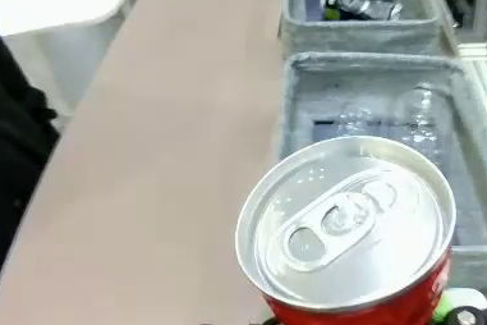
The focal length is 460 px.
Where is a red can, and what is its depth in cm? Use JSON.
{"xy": [345, 228], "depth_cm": 9.8}
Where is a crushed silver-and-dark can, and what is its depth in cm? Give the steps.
Location: (343, 4)
Edges: (321, 3), (400, 3)
Size in pixels = 400 - 321 = 79 px
Physical size ~ 12.8 cm
Depth = focal length * physical size / size in pixels = 460 * 12.8 / 79 = 74.5 cm
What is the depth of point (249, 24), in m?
0.789
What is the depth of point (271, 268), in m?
0.097
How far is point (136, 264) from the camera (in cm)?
47.8
